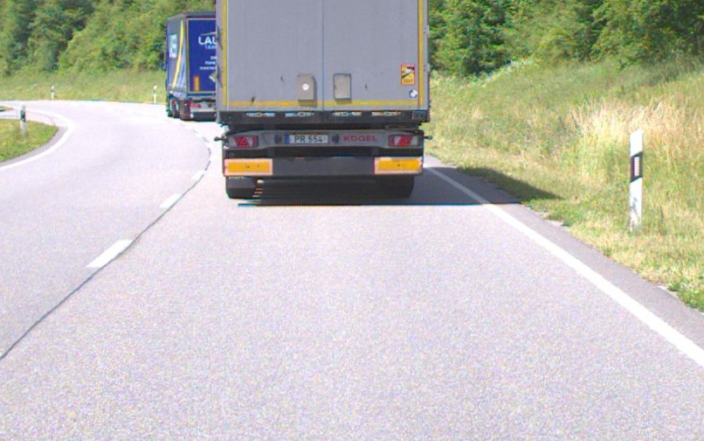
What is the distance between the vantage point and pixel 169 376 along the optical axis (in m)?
15.2

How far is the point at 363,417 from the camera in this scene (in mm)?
13485

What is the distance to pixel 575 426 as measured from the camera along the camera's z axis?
13157 millimetres

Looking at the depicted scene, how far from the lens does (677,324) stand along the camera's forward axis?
1878 centimetres

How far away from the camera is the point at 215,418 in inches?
527

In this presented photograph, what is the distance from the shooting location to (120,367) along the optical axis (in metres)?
15.8

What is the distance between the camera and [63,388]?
48.1 ft

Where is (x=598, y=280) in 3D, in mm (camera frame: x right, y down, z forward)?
(1855, 446, 22544)

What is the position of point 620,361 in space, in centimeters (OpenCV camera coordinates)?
(146, 76, 1630)

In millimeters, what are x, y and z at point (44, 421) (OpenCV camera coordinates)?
(-1356, 877, 13240)

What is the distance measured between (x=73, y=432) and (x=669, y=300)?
8203 millimetres

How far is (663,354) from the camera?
1671 centimetres

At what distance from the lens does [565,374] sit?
15460 mm
